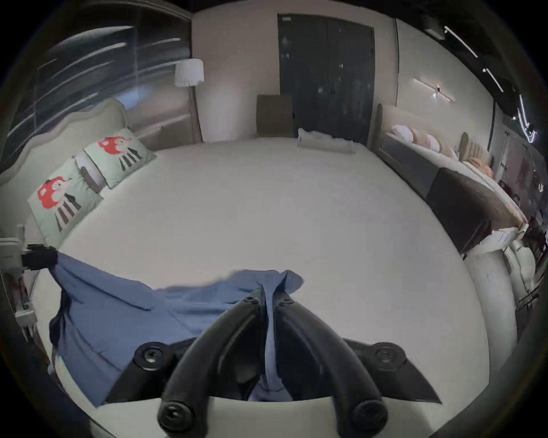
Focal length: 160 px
Query: What's the depth of the point at (x=165, y=114) in this frame? A rough figure will do.
Result: 1.5 m
Query: Estimate, in the real 3D scene, the distance from the point at (x=165, y=114) to the point at (x=198, y=101). A rough figure will do.
Result: 0.7 m
Query: How far does the point at (x=365, y=145) lie from the point of view of this shot? A rough figure will do.
Result: 2.3 m
Query: Give the 3D distance separating the point at (x=208, y=109) and the point at (x=196, y=257). A rough figure will do.
Result: 2.7 m
Query: Tell me the distance between the camera and the point at (x=200, y=237). A rough figure will do.
Result: 0.3 m
Query: Checking: how far is the point at (x=208, y=109) from my camera right now? A rough figure will do.
Result: 2.0 m
